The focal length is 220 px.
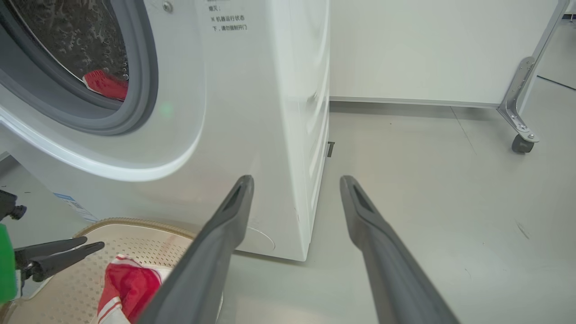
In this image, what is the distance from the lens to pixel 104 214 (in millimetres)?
482

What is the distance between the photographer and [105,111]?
0.32m

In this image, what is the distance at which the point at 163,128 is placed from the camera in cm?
29.0

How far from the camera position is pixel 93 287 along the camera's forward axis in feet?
1.31

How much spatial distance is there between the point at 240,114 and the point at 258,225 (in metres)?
0.20

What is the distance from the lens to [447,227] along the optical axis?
0.48 m

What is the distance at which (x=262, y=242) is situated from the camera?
0.41 metres

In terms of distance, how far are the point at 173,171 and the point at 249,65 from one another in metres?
0.20

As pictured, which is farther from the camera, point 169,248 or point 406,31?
point 406,31

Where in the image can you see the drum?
(81,36)

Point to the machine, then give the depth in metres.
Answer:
(261, 112), 0.224 metres

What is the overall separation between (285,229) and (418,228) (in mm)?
318

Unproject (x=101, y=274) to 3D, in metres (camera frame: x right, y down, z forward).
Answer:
(-0.355, 0.188, 0.412)

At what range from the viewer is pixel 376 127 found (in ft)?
2.61

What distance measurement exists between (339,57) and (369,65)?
0.10 metres

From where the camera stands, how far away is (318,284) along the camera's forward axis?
424 mm

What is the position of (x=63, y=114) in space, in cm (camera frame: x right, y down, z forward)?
(-33.0, -9.0, 31.6)

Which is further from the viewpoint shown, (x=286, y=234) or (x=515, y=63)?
(x=515, y=63)

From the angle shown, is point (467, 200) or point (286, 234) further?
point (467, 200)
